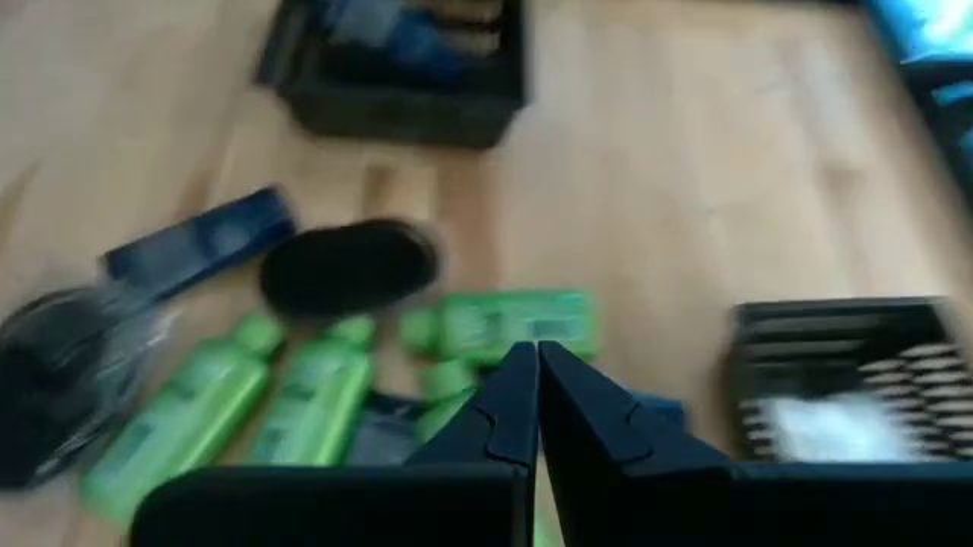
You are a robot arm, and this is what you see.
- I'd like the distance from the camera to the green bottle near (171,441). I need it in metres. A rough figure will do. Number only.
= 0.20
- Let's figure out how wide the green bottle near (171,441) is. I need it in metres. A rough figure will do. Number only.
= 0.04
